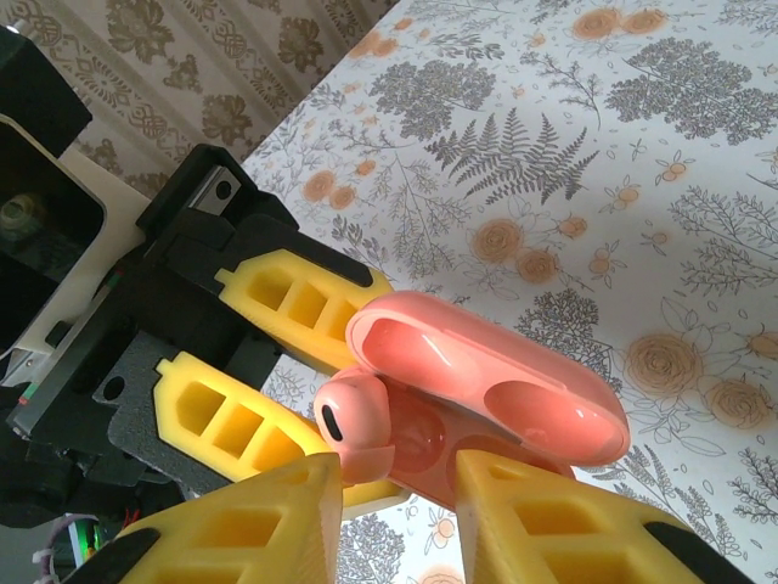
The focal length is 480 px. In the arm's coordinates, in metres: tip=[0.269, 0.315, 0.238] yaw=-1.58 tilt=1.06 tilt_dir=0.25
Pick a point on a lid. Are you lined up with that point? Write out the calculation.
Lid: pixel (411, 337)
Spot straight below the gripper: (418, 481)
Gap right in the picture: about 0.008 m
Gap up in the picture: about 0.025 m
Picture right, in the arm's axes = (cos(yaw), sin(yaw)) = (cos(-1.58), sin(-1.58)) = (-0.009, -1.000)
Picture up, in the arm's axes = (-sin(yaw), cos(yaw)) = (1.000, -0.009)
Move = gap right * picture right + gap up * picture up = 0.008 * (-0.009, -1.000) + 0.025 * (1.000, -0.009) = (0.025, -0.008) m
Goal = tip + move = (0.269, 0.315) + (0.025, -0.008) = (0.294, 0.307) m
Distance to move = sqrt(0.025^2 + (-0.008)^2) = 0.026 m
Lined up (within 0.02 m)? 0.026 >= 0.02, so no
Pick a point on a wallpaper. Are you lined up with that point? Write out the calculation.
Wallpaper: pixel (554, 167)
Spot straight below the gripper: (418, 481)
Gap right in the picture: about 0.048 m
Gap up in the picture: about 0.267 m
Picture right, in the arm's axes = (cos(yaw), sin(yaw)) = (cos(-1.58), sin(-1.58)) = (-0.009, -1.000)
Picture up, in the arm's axes = (-sin(yaw), cos(yaw)) = (1.000, -0.009)
Move = gap right * picture right + gap up * picture up = 0.048 * (-0.009, -1.000) + 0.267 * (1.000, -0.009) = (0.267, -0.050) m
Goal = tip + move = (0.269, 0.315) + (0.267, -0.050) = (0.536, 0.265) m
Distance to move = sqrt(0.267^2 + (-0.050)^2) = 0.272 m
Lined up (within 0.02 m)? 0.272 >= 0.02, so no
